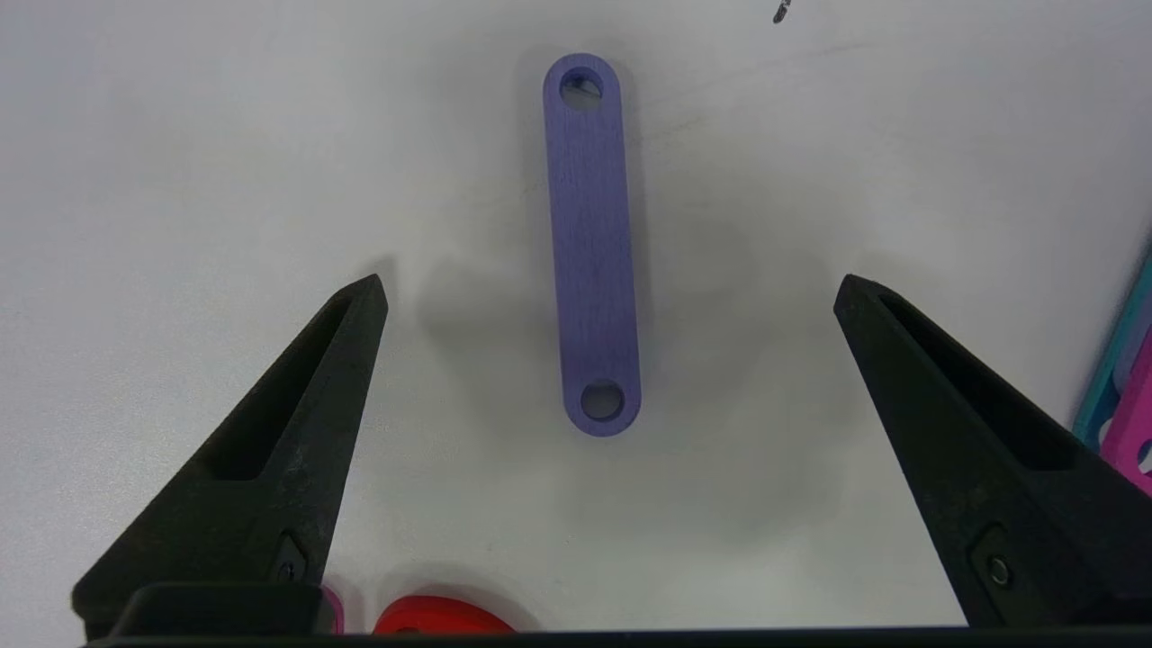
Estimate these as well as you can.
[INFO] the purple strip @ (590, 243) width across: 1.8 centimetres
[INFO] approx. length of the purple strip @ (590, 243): 8.8 centimetres
